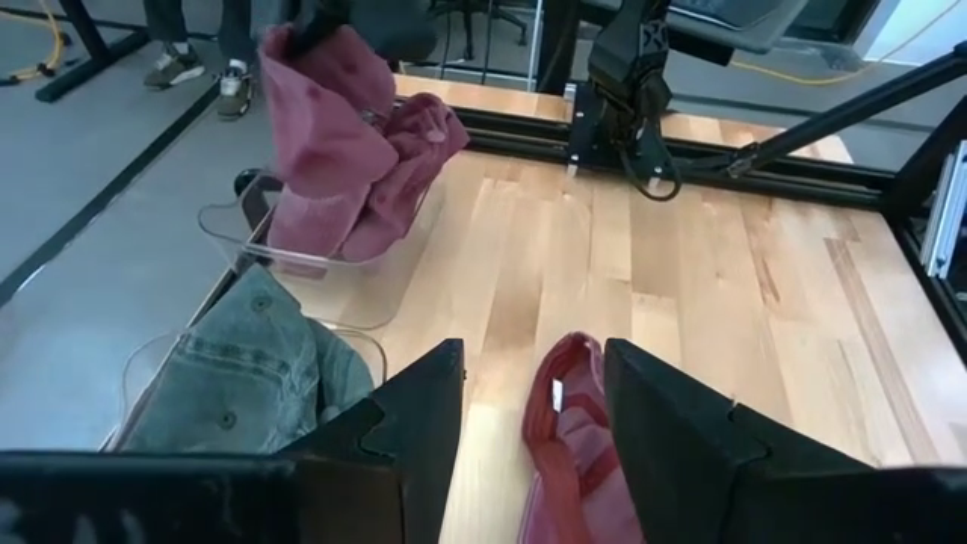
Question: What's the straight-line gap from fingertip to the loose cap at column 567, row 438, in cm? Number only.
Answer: 31.0

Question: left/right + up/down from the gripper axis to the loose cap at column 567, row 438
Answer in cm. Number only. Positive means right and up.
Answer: (5.3, -20.2)

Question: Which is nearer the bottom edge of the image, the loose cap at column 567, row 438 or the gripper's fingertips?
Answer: the loose cap at column 567, row 438

